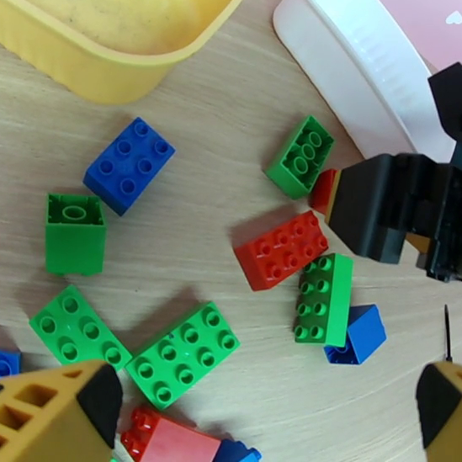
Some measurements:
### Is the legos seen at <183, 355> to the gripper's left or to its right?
left

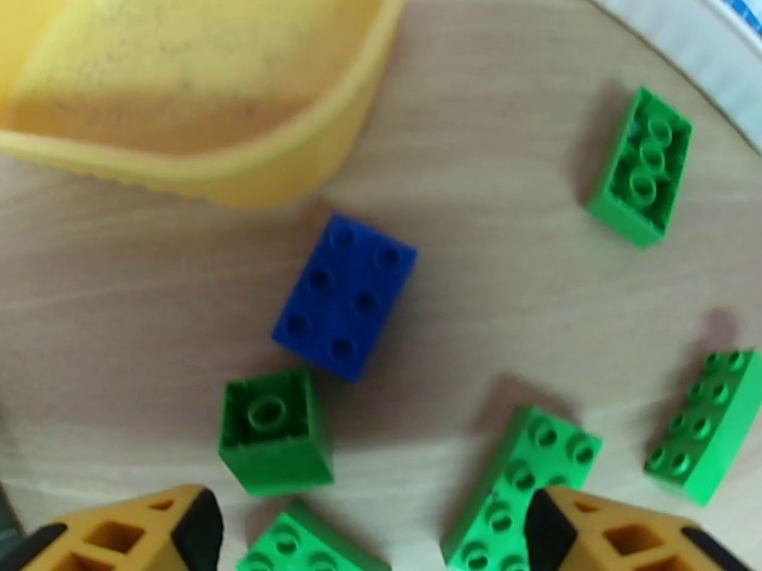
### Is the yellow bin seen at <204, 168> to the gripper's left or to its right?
left

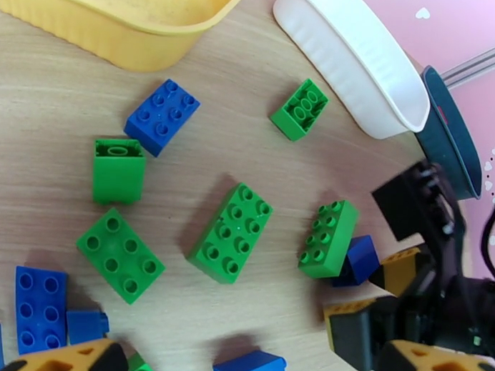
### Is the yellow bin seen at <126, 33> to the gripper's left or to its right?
left

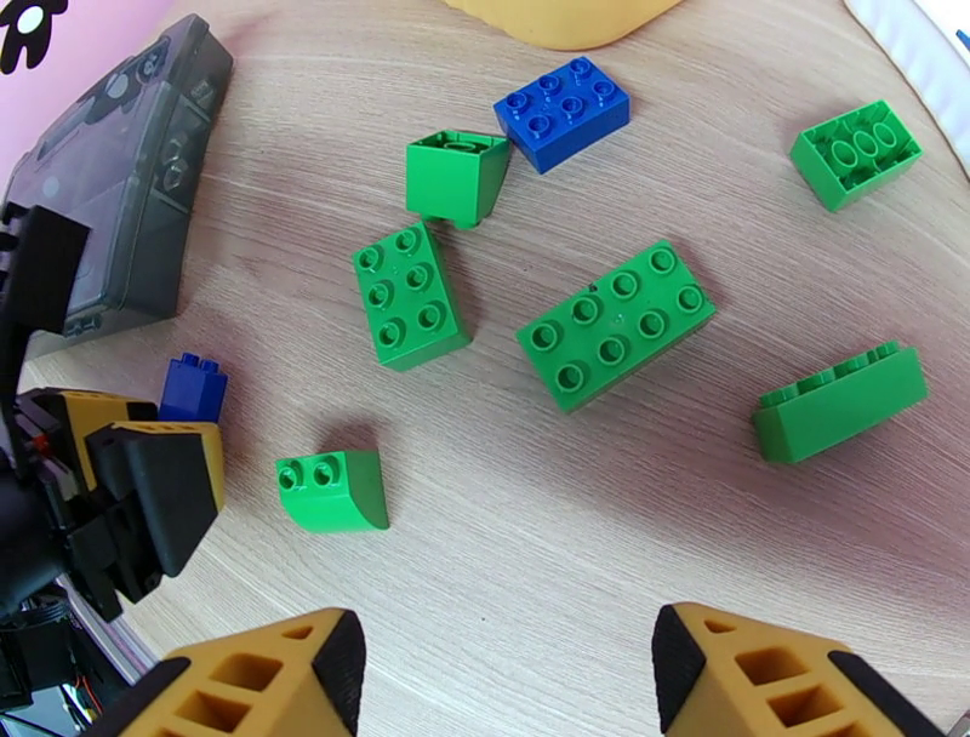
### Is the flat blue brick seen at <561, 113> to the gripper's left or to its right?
right

